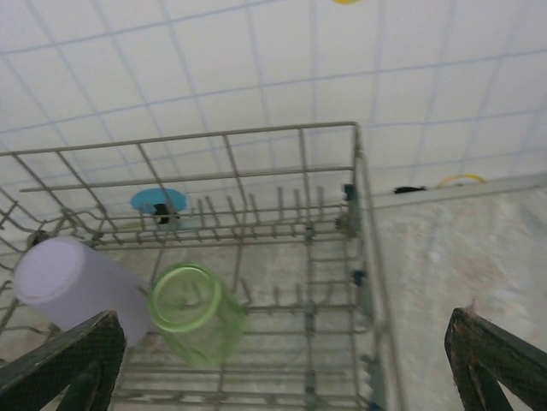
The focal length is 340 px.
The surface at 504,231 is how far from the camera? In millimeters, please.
436 mm

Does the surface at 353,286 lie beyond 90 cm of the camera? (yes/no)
no

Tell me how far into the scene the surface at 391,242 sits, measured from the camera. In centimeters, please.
45.0 cm

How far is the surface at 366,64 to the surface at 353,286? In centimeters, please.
26.0 cm

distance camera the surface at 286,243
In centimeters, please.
47.1 cm

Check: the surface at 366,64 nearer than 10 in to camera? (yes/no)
no

